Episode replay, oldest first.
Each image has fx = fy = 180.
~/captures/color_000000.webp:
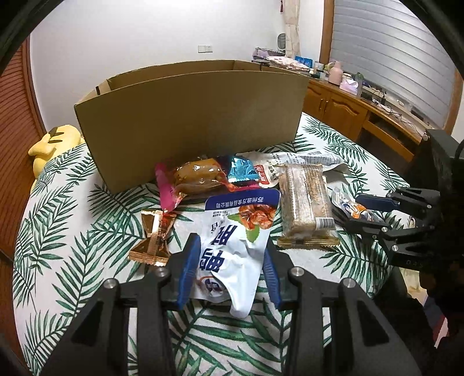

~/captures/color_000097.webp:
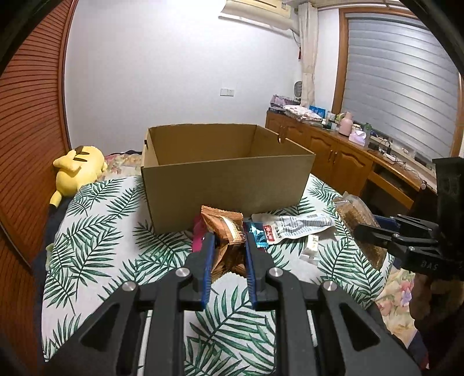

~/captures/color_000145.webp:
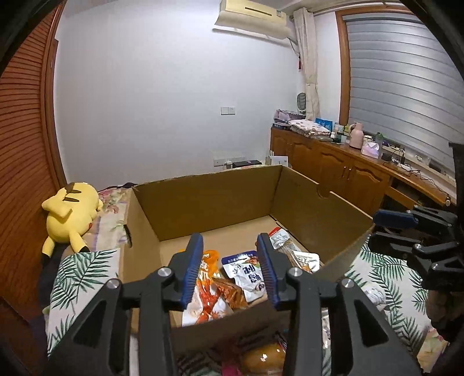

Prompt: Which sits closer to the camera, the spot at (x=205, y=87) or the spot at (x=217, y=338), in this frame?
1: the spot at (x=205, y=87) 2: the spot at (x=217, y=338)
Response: 2: the spot at (x=217, y=338)

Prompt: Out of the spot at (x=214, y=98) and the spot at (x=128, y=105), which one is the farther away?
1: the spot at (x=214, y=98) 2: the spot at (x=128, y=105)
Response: 1: the spot at (x=214, y=98)

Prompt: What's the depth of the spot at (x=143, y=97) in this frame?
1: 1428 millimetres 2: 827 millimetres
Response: 1: 1428 millimetres

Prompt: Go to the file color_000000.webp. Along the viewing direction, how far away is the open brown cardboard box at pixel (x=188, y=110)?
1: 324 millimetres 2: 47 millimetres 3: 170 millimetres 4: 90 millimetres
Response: 3: 170 millimetres

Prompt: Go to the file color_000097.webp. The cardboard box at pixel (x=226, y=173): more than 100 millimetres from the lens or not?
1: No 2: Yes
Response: 2: Yes

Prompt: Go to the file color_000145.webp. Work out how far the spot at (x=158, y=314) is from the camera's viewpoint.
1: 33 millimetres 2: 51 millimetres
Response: 2: 51 millimetres

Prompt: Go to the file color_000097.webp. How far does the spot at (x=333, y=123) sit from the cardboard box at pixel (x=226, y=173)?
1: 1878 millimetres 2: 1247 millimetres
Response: 1: 1878 millimetres

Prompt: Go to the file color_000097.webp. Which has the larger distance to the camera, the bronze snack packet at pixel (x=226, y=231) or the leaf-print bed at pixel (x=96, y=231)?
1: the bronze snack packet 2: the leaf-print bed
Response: 2: the leaf-print bed

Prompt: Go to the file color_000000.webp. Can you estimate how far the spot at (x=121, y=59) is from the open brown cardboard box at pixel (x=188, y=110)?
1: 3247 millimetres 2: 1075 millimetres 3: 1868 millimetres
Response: 3: 1868 millimetres

